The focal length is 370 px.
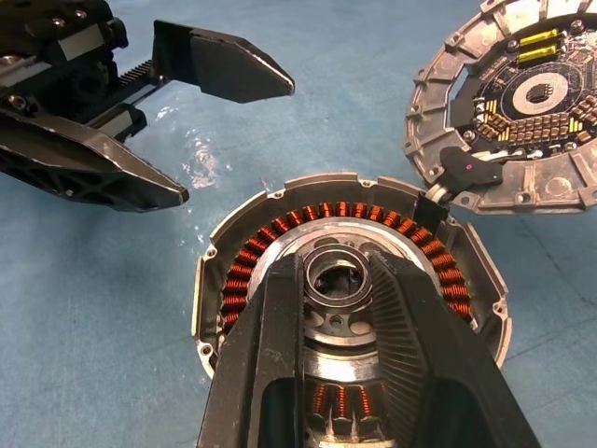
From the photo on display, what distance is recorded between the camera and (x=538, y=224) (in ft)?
0.519

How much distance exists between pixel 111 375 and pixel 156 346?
0.061 feet

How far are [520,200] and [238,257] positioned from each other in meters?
0.089

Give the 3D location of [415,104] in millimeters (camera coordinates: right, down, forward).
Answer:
(49, -48, 146)

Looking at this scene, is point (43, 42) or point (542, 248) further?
point (542, 248)

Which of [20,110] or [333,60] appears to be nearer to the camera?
[20,110]

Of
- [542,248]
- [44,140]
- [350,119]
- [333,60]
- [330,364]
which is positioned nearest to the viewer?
[330,364]

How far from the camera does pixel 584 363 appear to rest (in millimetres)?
121

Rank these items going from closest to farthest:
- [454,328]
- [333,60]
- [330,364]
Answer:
[454,328], [330,364], [333,60]

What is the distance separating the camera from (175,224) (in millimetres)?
182

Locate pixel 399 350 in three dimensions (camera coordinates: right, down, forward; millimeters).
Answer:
(21, 25, 72)

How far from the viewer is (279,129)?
0.223 m

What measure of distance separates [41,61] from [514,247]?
0.193 metres

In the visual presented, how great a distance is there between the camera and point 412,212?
13.5 cm

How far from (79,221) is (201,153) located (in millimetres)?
75

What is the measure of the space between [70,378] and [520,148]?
18.2 cm

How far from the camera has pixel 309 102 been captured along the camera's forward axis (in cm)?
23.9

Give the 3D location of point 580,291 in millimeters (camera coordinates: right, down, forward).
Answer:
(108, 25, 137)

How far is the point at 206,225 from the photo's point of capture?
177 millimetres

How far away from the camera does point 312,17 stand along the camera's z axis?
0.322 metres

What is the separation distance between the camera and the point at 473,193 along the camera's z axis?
0.391ft

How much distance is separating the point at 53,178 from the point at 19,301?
90 mm

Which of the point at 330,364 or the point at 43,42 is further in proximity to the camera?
the point at 43,42
